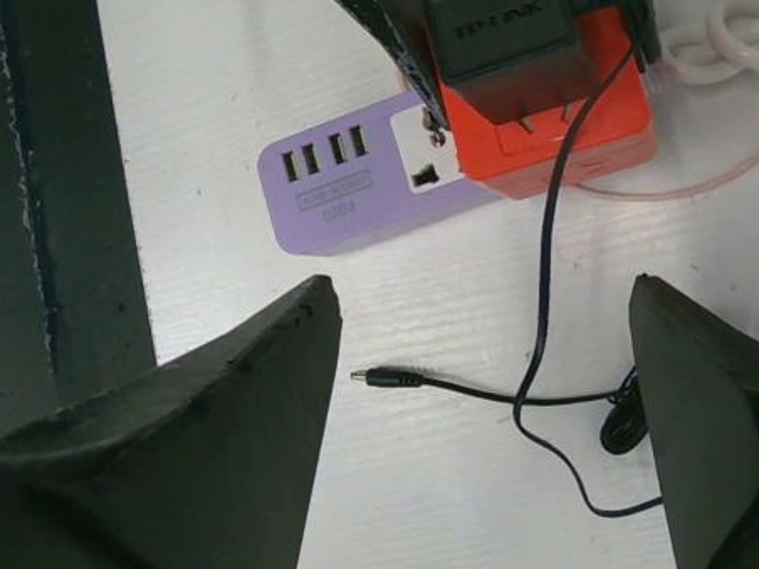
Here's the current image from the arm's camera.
[INFO] left/right shift for the socket at (360, 177): 5.0 cm left
[INFO] fingertip plane to the socket at (360, 177): 11.1 cm
